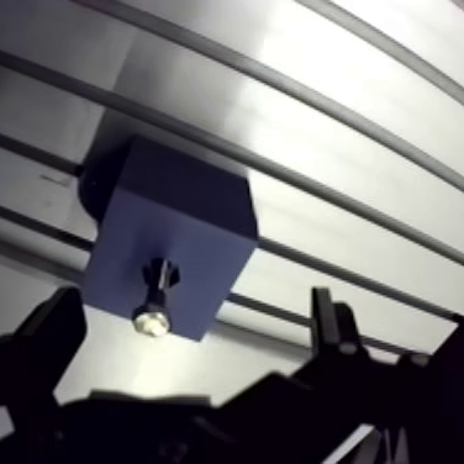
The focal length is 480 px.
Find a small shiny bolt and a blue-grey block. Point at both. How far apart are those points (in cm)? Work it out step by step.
Small shiny bolt: at (152, 326), depth ≈ 20.7 cm
Blue-grey block: at (178, 217), depth ≈ 21.8 cm
Gap across the image ≈ 5.0 cm
Depth gap = 21.8 - 20.7 = 1.1 cm
Distance = √(gap across the image² + depth gap²) = √(5.0² + 1.1²) = 5.1 cm
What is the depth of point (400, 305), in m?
0.36
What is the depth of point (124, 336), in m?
0.33
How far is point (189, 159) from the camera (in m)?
0.27
